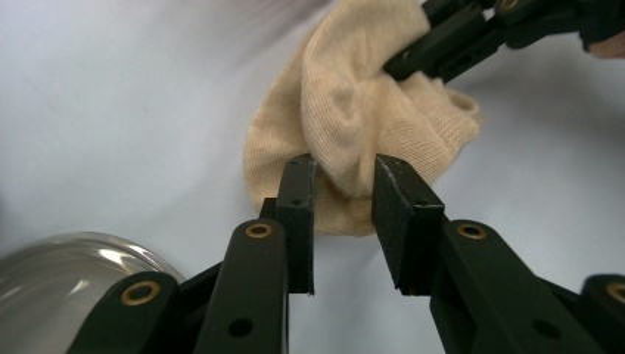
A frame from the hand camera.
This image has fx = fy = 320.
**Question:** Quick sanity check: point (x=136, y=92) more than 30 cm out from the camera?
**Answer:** no

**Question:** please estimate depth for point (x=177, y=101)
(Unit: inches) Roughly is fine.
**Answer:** I'd say 5 in.

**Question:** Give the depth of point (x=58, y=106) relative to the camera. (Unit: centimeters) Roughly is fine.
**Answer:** Approximately 12 cm.

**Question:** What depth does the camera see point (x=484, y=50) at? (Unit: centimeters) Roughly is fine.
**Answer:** Approximately 12 cm.

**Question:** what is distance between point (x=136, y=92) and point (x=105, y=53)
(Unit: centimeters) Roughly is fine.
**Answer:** ~2 cm

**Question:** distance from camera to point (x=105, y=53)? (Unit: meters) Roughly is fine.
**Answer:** 0.13 m from the camera.

